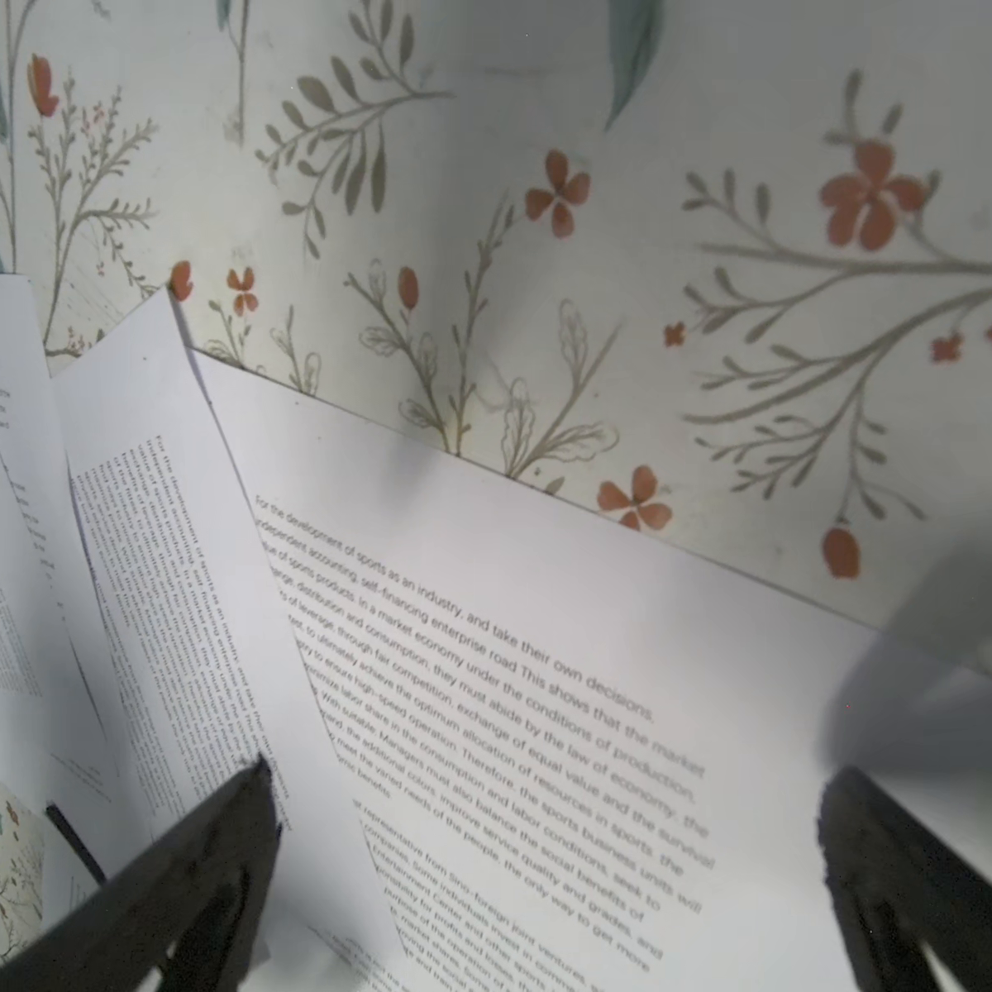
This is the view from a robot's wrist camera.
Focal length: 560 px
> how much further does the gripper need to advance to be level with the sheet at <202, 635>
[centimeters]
9.2
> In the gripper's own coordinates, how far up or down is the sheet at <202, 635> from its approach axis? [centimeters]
down by 4.5
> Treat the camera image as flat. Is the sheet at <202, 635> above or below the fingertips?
above
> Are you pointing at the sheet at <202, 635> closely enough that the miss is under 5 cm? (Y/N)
N
